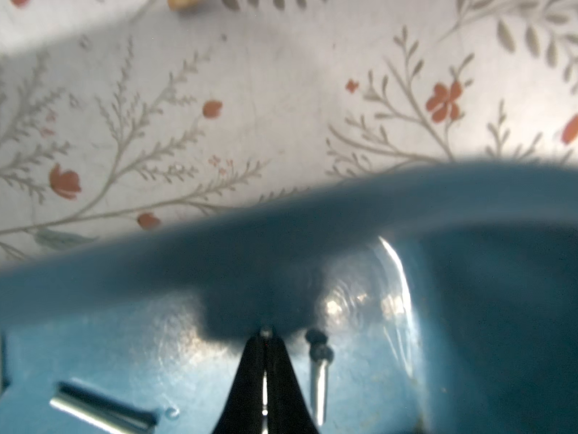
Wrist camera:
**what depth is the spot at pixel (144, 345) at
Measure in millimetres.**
93 millimetres.

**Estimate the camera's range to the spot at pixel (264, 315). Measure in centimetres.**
9.5 centimetres.

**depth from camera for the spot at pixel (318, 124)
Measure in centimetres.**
8.7 centimetres.

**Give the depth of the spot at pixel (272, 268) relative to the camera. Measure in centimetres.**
9.3 centimetres.

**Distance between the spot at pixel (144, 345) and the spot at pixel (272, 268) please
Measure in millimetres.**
59 millimetres.

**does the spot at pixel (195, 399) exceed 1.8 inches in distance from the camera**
Yes.

